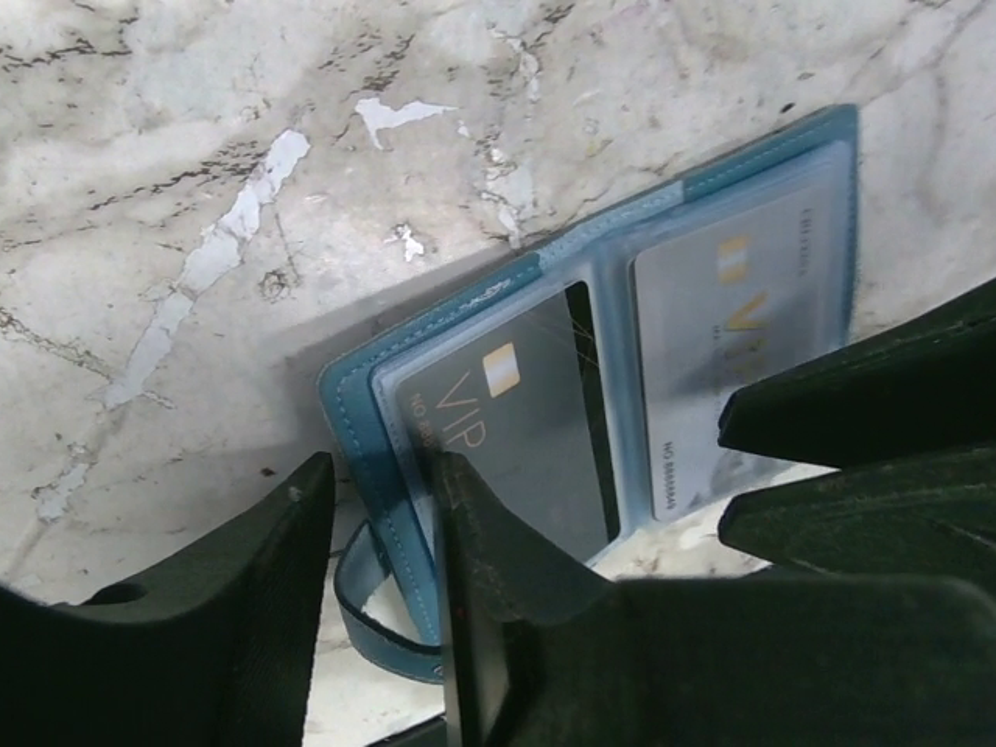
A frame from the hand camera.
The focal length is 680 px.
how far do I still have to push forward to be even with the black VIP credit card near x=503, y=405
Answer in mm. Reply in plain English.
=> Along the gripper's pointing direction, the black VIP credit card near x=503, y=405 lies ahead of the fingertips by 16 millimeters.
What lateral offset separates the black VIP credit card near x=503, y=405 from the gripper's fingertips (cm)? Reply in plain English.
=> Lining my fingers up with the black VIP credit card near x=503, y=405 takes a sideways move of 2.8 centimeters right.
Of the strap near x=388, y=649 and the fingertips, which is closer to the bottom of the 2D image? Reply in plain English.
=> The strap near x=388, y=649 is closer to the bottom edge than the fingertips.
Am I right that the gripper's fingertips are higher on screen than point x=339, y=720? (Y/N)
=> Y.
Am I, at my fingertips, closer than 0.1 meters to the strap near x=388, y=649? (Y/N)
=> Y
